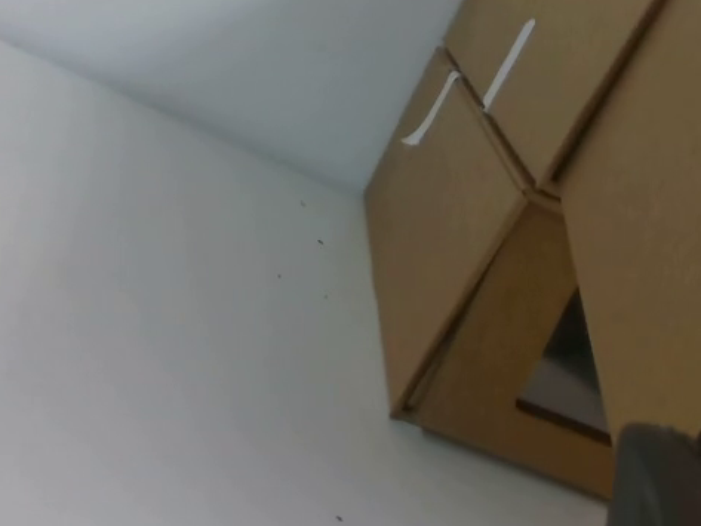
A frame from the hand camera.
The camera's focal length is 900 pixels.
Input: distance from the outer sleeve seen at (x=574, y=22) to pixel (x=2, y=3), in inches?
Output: Roughly 19.0 inches
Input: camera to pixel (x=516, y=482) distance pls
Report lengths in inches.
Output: Roughly 18.7 inches
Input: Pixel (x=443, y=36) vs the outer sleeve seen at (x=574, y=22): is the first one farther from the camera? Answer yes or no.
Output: Yes
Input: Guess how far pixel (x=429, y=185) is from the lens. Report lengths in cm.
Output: Roughly 59.6 centimeters
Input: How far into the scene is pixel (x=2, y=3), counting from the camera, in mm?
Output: Roughly 738 millimeters
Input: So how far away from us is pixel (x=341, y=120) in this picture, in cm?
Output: Roughly 77.6 centimeters
